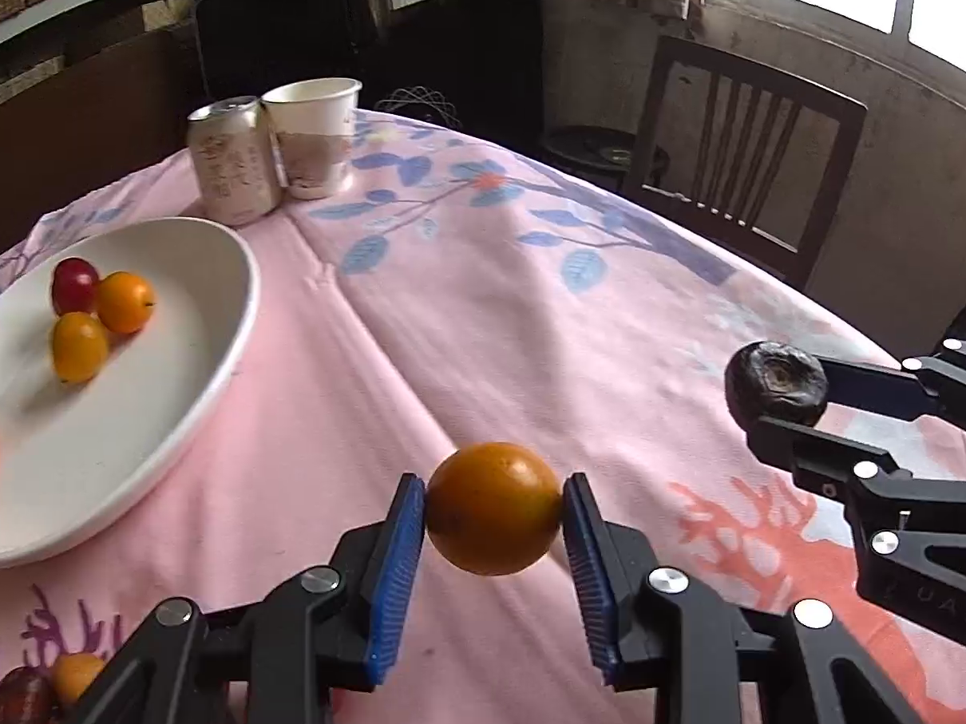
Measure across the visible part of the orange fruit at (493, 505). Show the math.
True size ≈ 3.3 cm
Edges: (493, 442), (493, 575)
Size in pixels = 575 - 442 = 133 px
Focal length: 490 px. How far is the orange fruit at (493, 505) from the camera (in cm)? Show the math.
Distance from the camera = focal length × true size / size in pixels = 490 × 3.3 / 133 = 12.2 cm
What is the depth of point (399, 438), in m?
0.199
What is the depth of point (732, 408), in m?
0.162
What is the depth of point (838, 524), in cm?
17.0
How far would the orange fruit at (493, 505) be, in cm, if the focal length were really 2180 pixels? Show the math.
Distance from the camera = focal length × true size / size in pixels = 2180 × 3.3 / 133 = 54.1 cm
